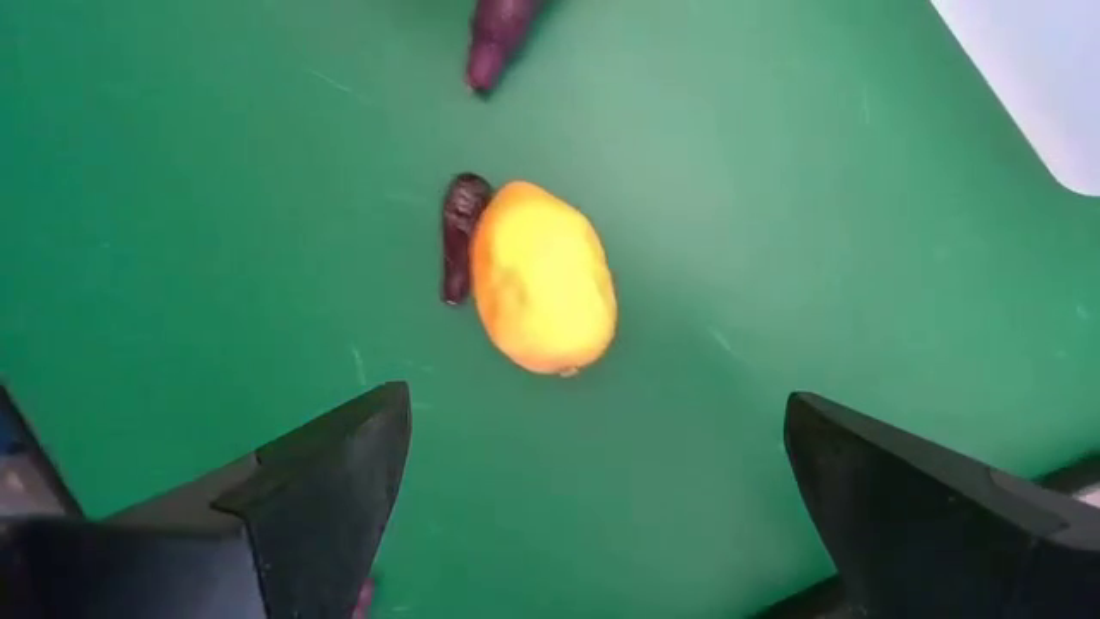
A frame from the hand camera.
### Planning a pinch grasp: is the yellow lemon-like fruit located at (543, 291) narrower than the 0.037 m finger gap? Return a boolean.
false

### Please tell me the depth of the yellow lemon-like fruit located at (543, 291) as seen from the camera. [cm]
about 20.3 cm

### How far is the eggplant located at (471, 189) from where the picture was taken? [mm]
about 242 mm

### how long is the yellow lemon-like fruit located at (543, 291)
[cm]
about 7.8 cm

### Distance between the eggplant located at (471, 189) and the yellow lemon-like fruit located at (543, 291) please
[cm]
about 6.8 cm

